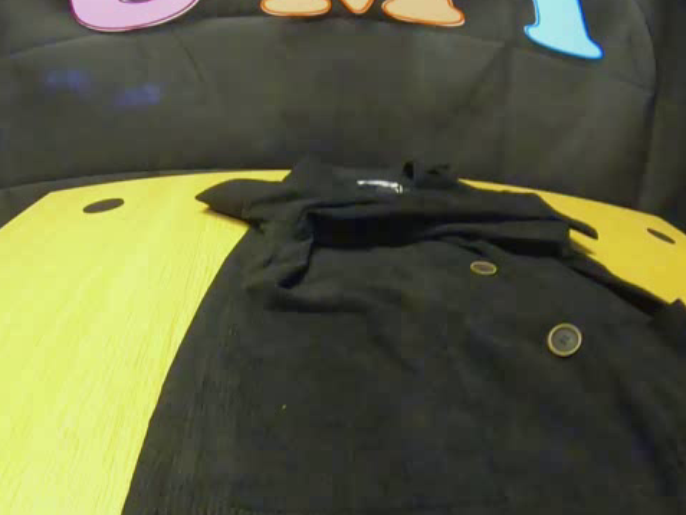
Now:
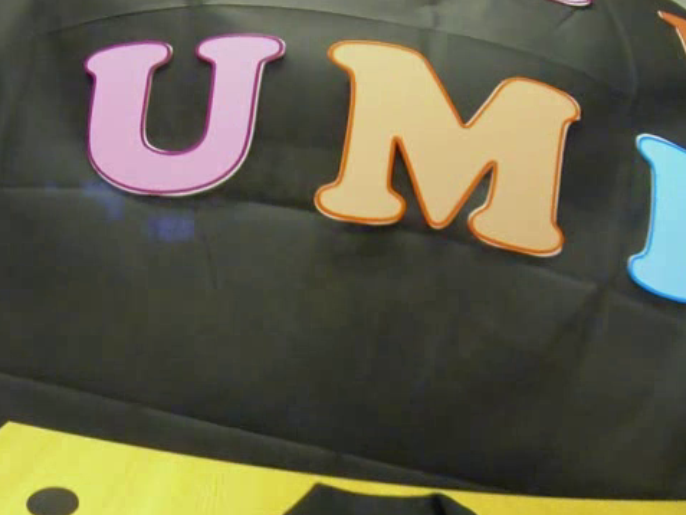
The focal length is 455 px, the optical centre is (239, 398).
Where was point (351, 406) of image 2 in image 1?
[327, 143]
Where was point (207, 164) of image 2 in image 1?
[175, 1]
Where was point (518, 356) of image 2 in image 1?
[451, 93]
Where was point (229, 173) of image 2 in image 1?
[193, 2]
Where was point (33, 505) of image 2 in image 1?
[88, 209]
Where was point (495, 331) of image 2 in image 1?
[426, 77]
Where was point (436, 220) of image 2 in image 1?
[357, 8]
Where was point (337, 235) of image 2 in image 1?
[285, 26]
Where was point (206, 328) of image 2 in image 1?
[198, 105]
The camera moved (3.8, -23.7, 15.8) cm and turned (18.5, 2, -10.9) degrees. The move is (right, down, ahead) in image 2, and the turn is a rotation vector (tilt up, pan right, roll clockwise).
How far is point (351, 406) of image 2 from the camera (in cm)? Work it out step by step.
In image 1: (327, 143)
Lens distortion: too large to triangulate
Estimated depth ≈ 61.5 cm
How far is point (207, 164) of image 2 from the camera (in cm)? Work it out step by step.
In image 1: (175, 1)
Lens distortion: too large to triangulate
Estimated depth ≈ 52.9 cm
